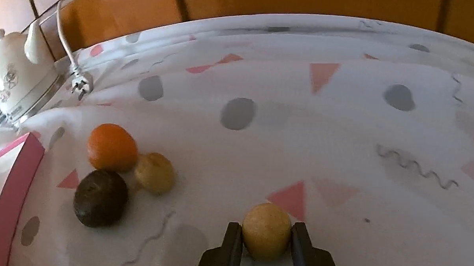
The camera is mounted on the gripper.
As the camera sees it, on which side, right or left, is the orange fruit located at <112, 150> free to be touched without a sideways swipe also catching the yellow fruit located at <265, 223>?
left
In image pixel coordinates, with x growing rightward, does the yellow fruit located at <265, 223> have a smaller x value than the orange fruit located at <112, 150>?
no
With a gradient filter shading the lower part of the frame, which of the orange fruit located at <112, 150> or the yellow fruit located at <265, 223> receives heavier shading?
the yellow fruit
